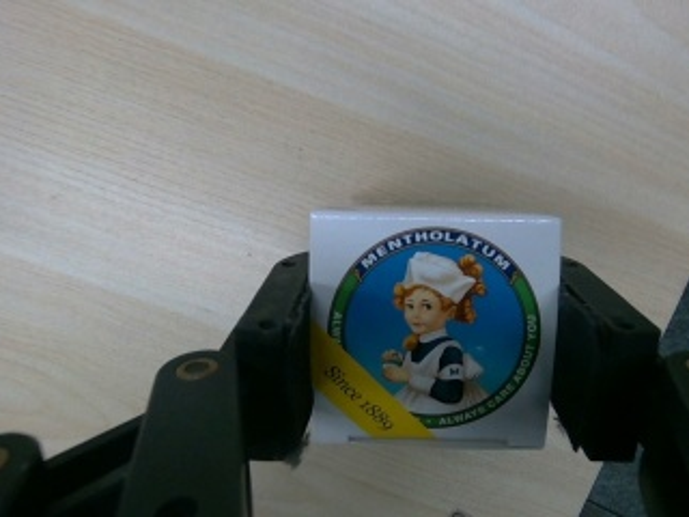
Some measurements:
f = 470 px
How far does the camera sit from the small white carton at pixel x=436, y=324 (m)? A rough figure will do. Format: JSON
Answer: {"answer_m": 0.08}
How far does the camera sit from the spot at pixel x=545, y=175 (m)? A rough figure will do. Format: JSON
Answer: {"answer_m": 0.14}
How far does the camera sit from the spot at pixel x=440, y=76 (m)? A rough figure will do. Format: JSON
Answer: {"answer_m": 0.14}
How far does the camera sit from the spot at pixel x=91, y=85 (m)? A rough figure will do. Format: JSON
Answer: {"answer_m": 0.15}
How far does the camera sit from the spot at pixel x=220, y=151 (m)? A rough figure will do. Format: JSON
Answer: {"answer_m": 0.15}
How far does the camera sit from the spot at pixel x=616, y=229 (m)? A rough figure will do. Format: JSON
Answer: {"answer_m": 0.14}
